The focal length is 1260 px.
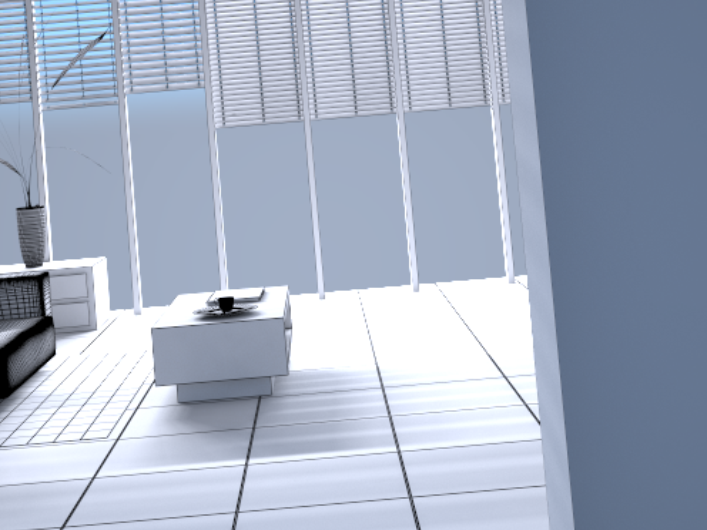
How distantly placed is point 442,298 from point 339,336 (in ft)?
4.76

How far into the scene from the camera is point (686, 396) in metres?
3.39

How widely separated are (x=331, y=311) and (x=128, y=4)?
2.81 m

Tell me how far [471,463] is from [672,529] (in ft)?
5.03

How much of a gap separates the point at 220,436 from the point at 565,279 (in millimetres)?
2642

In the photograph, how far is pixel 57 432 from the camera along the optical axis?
5.94 metres

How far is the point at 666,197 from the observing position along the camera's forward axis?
10.9 feet

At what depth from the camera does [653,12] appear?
327 centimetres

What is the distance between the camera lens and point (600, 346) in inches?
133

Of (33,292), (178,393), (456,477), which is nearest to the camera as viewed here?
(456,477)

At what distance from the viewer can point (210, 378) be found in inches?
247

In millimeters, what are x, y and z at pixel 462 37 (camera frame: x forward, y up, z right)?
(9503, 1728, 839)

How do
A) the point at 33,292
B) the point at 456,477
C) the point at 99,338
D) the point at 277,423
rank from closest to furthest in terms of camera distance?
the point at 456,477
the point at 277,423
the point at 33,292
the point at 99,338

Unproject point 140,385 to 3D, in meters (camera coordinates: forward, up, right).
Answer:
(6.87, -0.63, -1.14)

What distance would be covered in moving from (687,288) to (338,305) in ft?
19.4

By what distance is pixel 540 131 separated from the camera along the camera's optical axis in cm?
330

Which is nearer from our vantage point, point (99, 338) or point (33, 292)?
point (33, 292)

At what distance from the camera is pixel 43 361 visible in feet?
23.8

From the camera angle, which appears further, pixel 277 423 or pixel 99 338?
pixel 99 338

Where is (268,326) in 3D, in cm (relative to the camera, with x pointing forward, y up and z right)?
(625, -29, -41)

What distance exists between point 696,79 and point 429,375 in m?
3.45

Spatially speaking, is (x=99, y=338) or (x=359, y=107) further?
(x=359, y=107)

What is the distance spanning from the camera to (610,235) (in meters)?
3.33
